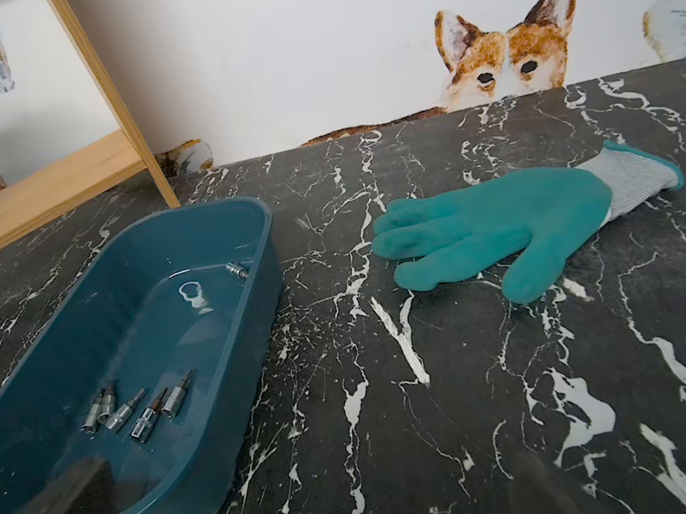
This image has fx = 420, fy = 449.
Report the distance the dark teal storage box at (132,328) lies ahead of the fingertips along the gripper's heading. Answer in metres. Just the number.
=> 0.242
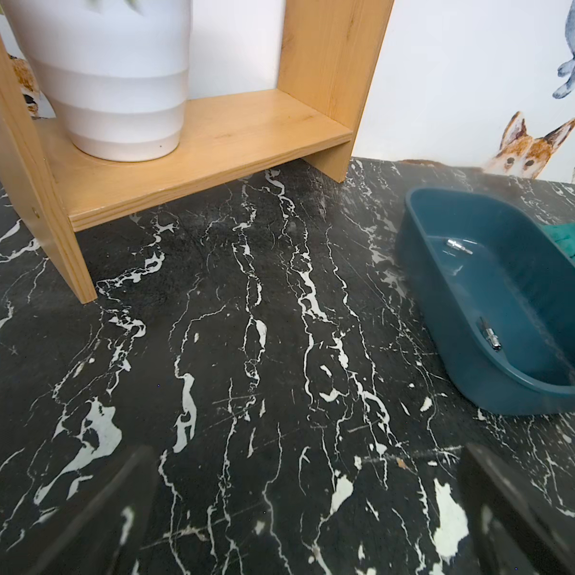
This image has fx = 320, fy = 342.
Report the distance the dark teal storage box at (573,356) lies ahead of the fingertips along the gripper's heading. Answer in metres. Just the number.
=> 0.185
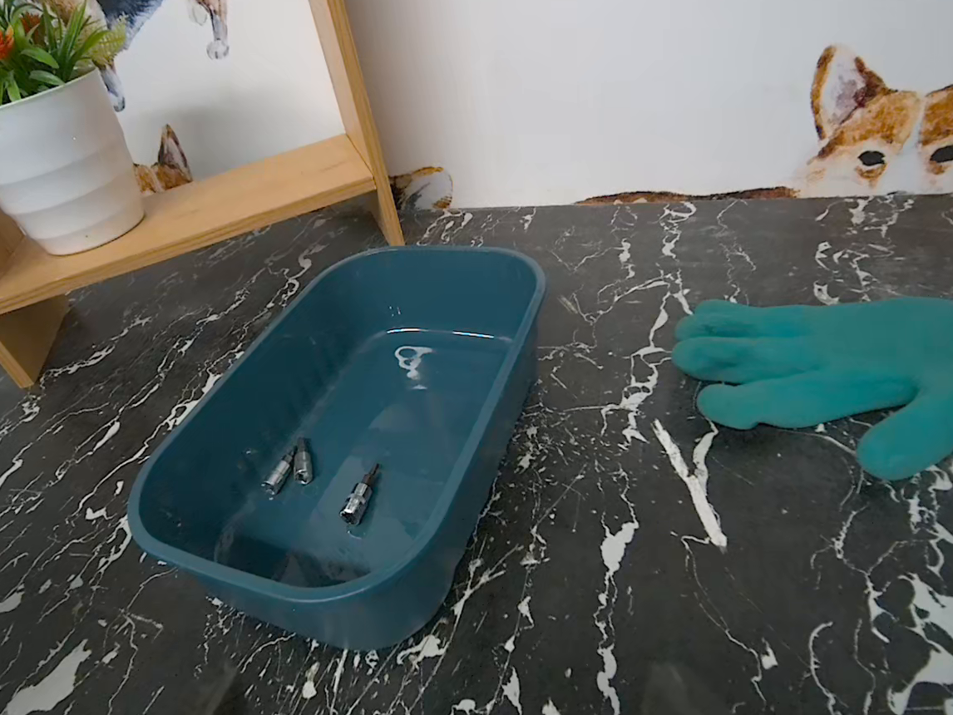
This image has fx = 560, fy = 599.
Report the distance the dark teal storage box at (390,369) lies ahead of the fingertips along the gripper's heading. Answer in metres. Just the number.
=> 0.301
